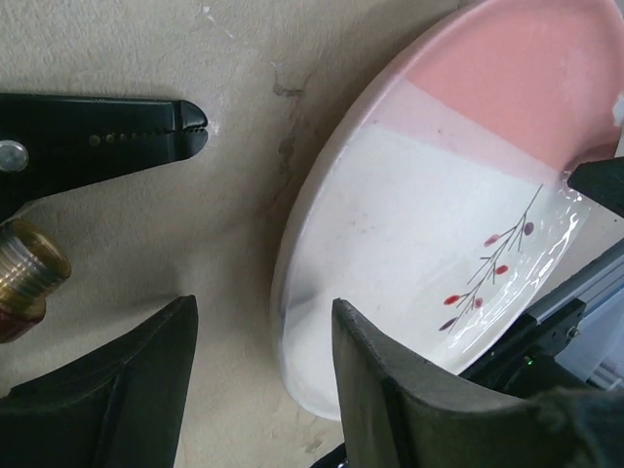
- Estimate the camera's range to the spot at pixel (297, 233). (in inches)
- 5.3 inches.
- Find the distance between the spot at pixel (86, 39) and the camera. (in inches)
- 3.9 inches.
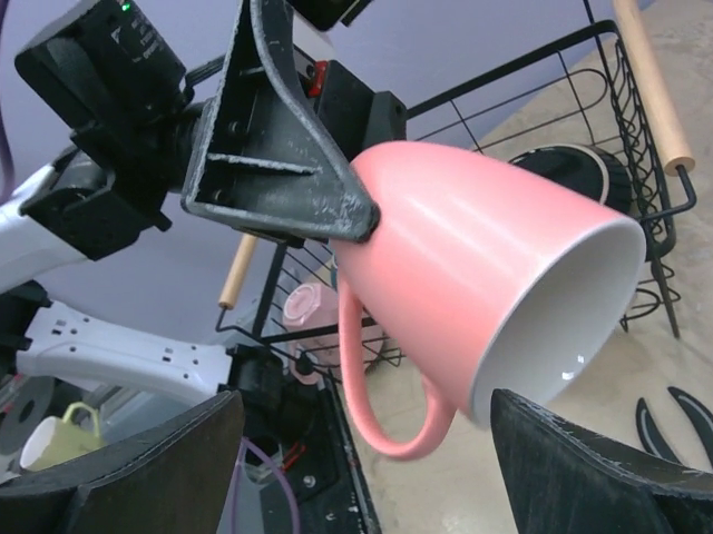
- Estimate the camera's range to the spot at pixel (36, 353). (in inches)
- 18.0 inches.
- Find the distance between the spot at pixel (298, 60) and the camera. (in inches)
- 9.7 inches.
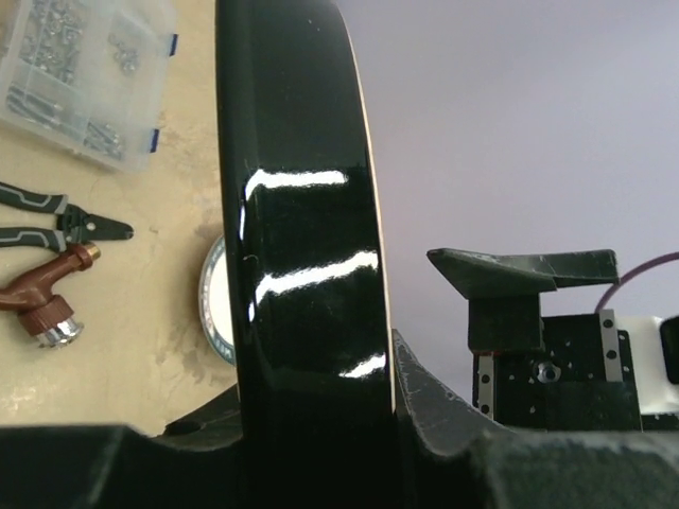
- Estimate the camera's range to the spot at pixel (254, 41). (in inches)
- 3.1 inches.
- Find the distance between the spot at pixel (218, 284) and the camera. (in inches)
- 23.5 inches.
